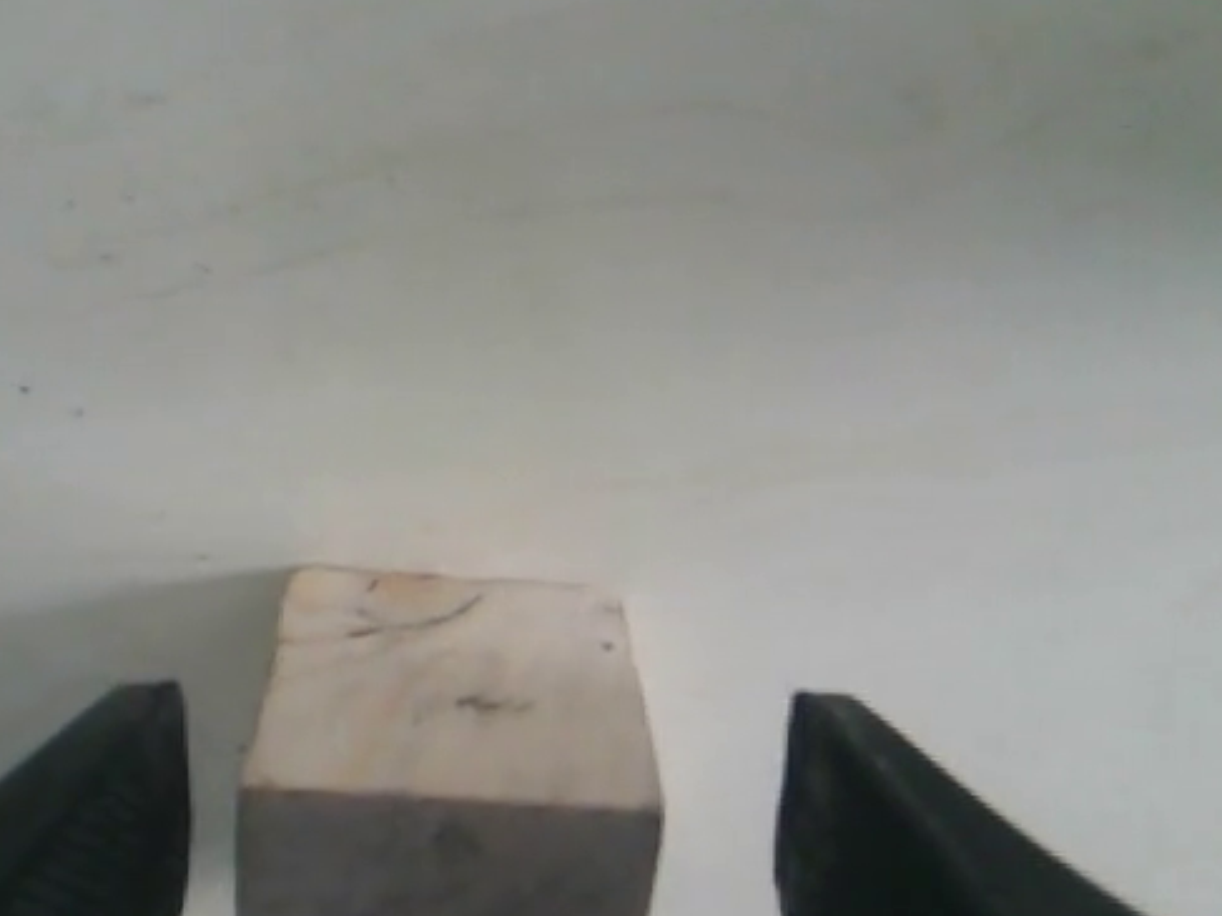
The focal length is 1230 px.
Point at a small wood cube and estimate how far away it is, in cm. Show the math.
Position in the image: (452, 794)
Opposite edges: (240, 828), (655, 858)
Span in the image = √((655 - 240)² + (858 - 828)²) = 416 px
True span ≈ 3.7 cm
Depth = focal length × true span / span in the image = 1230 × 3.7 / 416 = 10.9 cm
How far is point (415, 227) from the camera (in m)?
0.13
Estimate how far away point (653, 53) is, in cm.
12.4
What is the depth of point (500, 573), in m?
0.15
